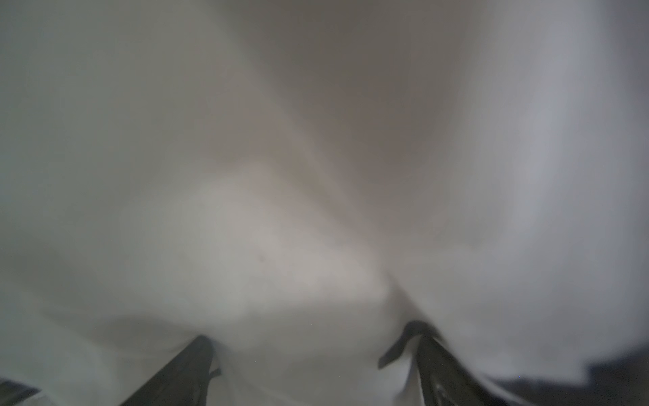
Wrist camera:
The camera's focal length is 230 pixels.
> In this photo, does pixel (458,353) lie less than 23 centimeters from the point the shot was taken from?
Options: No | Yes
Yes
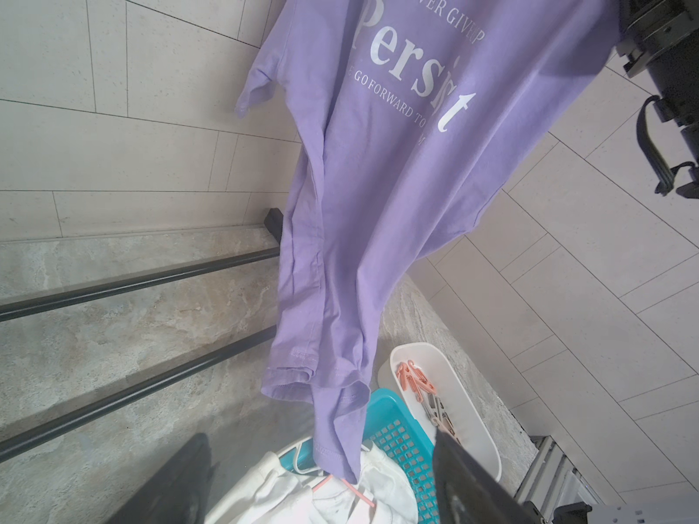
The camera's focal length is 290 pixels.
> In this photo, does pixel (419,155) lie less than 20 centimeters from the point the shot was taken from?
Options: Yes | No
No
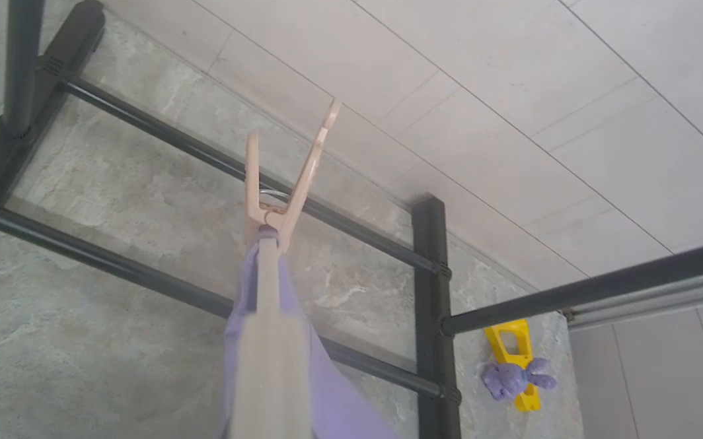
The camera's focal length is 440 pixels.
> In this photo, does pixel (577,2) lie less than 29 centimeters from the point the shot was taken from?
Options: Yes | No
No
